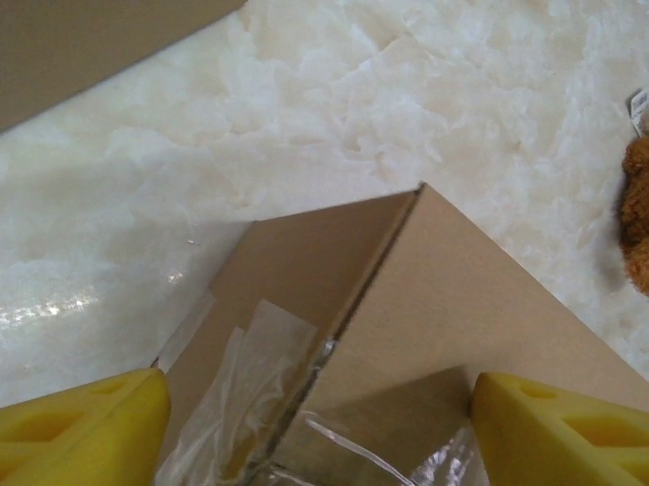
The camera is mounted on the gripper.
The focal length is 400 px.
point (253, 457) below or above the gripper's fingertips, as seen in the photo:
Below.
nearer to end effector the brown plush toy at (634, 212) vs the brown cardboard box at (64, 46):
The brown cardboard box.
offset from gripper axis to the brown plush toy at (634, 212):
29 centimetres to the right, 6 centimetres down.
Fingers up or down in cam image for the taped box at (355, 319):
Up.
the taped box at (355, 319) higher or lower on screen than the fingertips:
Higher.
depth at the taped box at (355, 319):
8 centimetres.
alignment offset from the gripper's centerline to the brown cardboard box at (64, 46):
10 centimetres to the left, 7 centimetres up.
